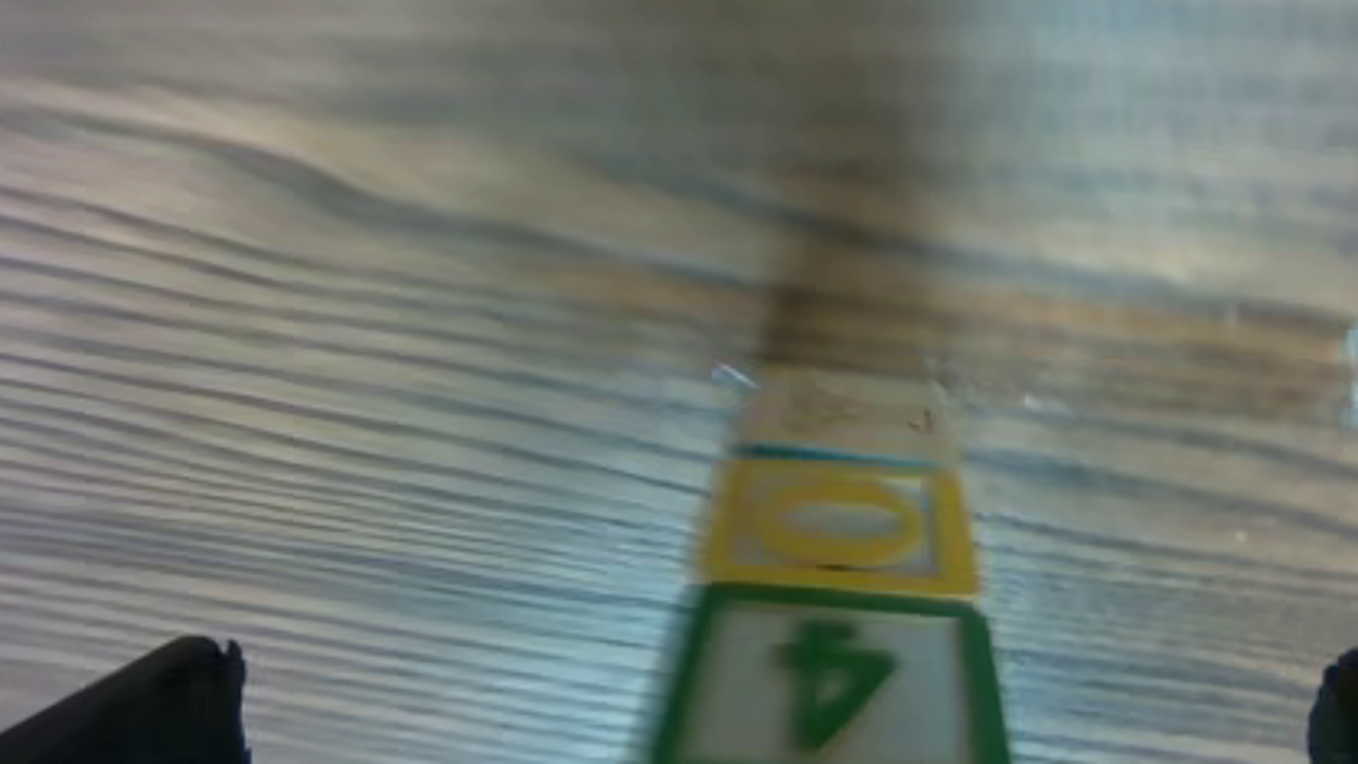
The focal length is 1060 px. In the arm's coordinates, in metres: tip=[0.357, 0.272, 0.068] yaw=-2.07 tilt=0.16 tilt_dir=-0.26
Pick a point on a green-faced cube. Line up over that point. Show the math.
Green-faced cube: pixel (834, 713)
Spot straight below the gripper: (804, 701)
Gap right in the image ≈ 0.003 m
Gap up in the image ≈ 0.004 m
Image right, in the arm's axes = (cos(yaw), sin(yaw)) = (cos(-2.07), sin(-2.07)) = (-0.479, -0.878)
Image up, in the arm's axes = (-sin(yaw), cos(yaw)) = (0.878, -0.479)
Move = gap right × image right + gap up × image up = 0.003 × (-0.479, -0.878) + 0.004 × (0.878, -0.479) = (0.002, -0.005) m
Goal = tip + move = (0.357, 0.272) + (0.002, -0.005) = (0.359, 0.267) m
Distance to move = √(0.002² + (-0.005)²) = 0.005 m
Lined up before the move (within 0.02 m)? 0.005 < 0.02, so yes
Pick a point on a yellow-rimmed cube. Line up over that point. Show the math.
Yellow-rimmed cube: pixel (827, 524)
Spot straight below the gripper: (804, 701)
Gap right in the image ≈ 0.002 m
Gap up in the image ≈ 0.005 m
Image right, in the arm's axes = (cos(yaw), sin(yaw)) = (cos(-2.07), sin(-2.07)) = (-0.479, -0.878)
Image up, in the arm's axes = (-sin(yaw), cos(yaw)) = (0.878, -0.479)
Move = gap right × image right + gap up × image up = 0.002 × (-0.479, -0.878) + 0.005 × (0.878, -0.479) = (0.003, -0.004) m
Goal = tip + move = (0.357, 0.272) + (0.003, -0.004) = (0.360, 0.268) m
Distance to move = √(0.003² + (-0.004)²) = 0.005 m
Lined up before the move (within 0.02 m)? 0.005 < 0.02, so yes
